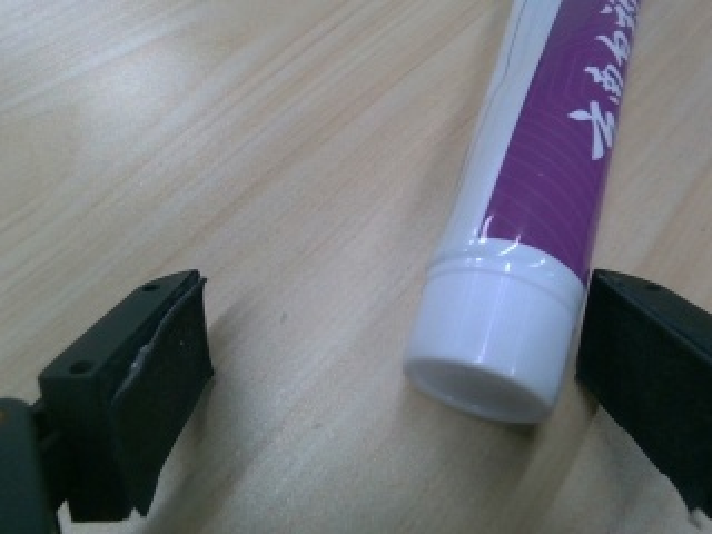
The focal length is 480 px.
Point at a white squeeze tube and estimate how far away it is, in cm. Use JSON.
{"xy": [508, 268], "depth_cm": 8.3}
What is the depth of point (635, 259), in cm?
12.0
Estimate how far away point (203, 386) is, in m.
0.102
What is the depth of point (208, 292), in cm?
11.7
